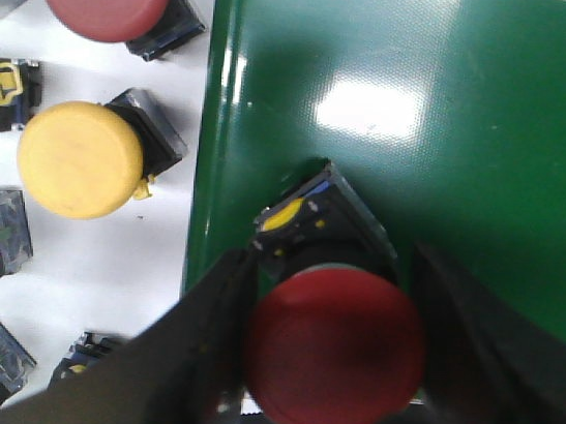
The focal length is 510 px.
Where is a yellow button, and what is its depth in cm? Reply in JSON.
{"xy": [79, 152], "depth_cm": 16.4}
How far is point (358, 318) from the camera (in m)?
0.10
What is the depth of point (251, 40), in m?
0.17
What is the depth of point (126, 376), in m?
0.07
